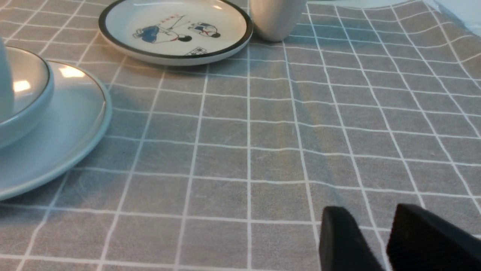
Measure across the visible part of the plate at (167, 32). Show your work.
Physical span ≈ 18.0 cm
Opposite edges: (101, 32), (252, 32)
Apparent span = 252 − 101 = 151 px
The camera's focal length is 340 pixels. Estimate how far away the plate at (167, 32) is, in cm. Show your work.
Depth = focal length × physical span / apparent span = 340 × 18.0 / 151 = 40.5 cm
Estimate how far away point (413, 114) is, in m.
0.38
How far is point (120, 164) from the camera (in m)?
0.28
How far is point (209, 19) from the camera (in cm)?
47.5
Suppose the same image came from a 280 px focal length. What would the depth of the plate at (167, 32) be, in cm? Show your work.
Depth = focal length × physical span / apparent span = 280 × 18.0 / 151 = 33.4 cm
